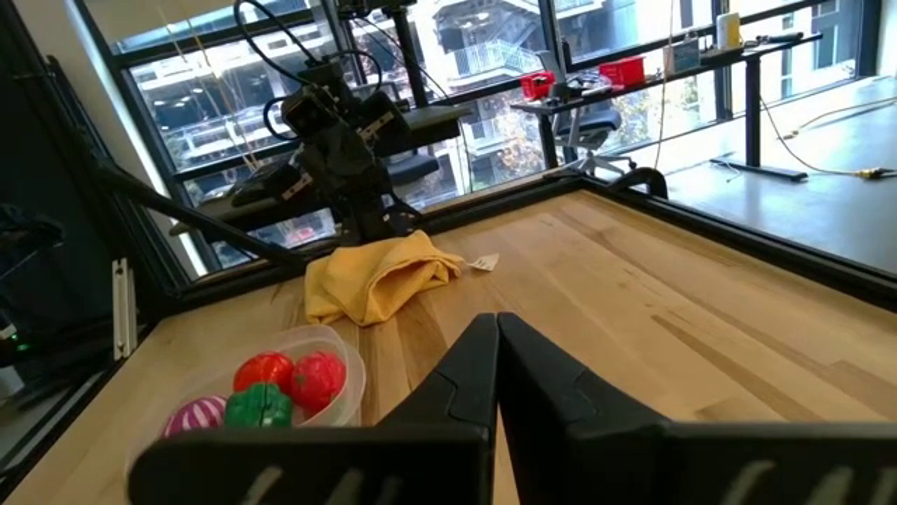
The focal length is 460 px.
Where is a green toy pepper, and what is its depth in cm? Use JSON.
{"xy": [259, 407], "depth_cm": 32.2}
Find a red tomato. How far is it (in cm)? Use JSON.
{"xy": [269, 366], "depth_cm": 37.7}
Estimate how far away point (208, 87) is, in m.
3.182
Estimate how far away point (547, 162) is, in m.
3.002
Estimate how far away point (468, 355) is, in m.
0.081
